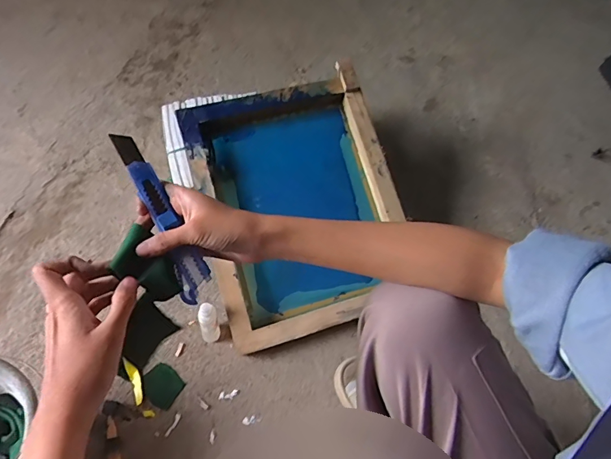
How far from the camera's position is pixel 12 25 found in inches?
53.41

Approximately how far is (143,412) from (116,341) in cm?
44.7

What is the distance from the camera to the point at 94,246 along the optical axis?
2.856 ft

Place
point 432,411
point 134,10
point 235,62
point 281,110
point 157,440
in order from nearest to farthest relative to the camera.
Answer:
1. point 432,411
2. point 157,440
3. point 281,110
4. point 235,62
5. point 134,10

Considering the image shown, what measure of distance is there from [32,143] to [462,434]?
3.683 feet

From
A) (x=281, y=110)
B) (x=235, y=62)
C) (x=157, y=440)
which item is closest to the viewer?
(x=157, y=440)

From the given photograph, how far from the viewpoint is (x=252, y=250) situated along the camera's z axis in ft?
1.196

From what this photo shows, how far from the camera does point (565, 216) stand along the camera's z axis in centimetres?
101.2

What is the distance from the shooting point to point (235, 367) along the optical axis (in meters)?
0.725

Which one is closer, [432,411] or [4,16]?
[432,411]

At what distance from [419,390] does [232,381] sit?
0.451m

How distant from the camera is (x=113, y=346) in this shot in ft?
0.980

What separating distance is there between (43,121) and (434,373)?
115.3 cm

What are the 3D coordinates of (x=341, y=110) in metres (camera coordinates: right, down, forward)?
(0.075, -0.248, 0.867)

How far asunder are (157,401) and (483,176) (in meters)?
0.928

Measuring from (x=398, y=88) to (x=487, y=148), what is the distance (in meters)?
0.310

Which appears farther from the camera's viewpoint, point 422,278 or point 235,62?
point 235,62

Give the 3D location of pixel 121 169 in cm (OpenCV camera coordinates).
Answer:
(-44.2, -14.5, 100.1)

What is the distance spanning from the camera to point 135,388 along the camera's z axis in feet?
2.257

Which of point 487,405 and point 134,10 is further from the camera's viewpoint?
point 134,10

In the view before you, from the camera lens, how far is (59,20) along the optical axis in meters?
1.397

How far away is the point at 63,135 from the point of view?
1.061 meters

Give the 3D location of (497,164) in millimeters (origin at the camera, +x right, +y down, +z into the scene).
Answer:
(517, -175, 1118)
